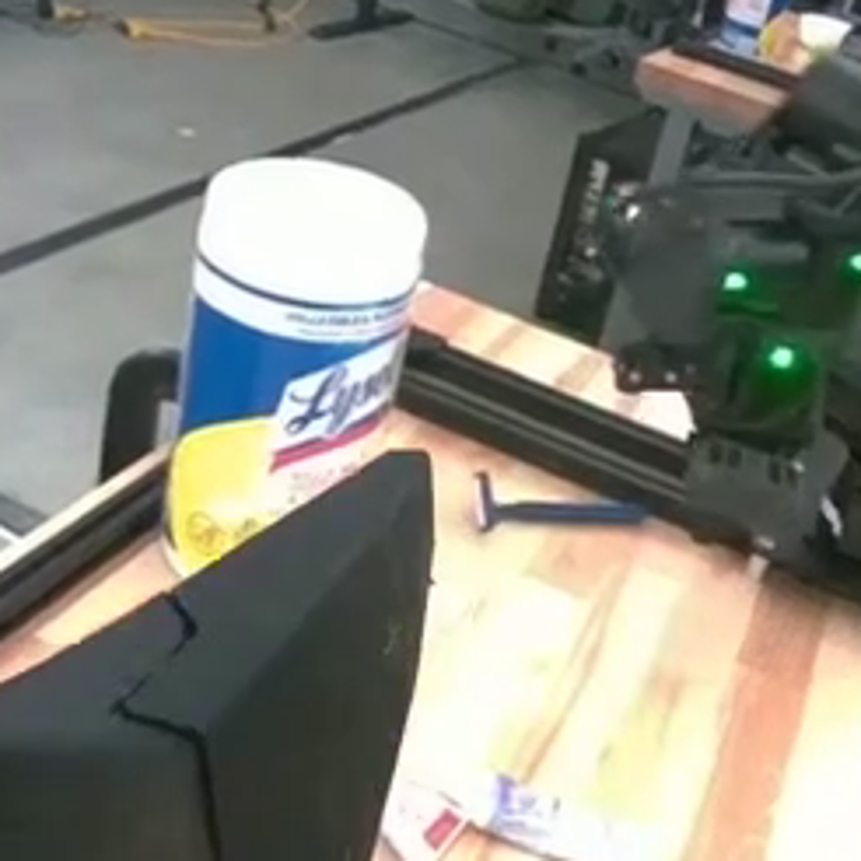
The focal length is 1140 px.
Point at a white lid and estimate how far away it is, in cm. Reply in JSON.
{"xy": [316, 229], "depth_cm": 51.6}
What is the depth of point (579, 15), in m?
5.22
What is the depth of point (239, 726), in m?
0.06
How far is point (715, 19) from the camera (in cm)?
230.9
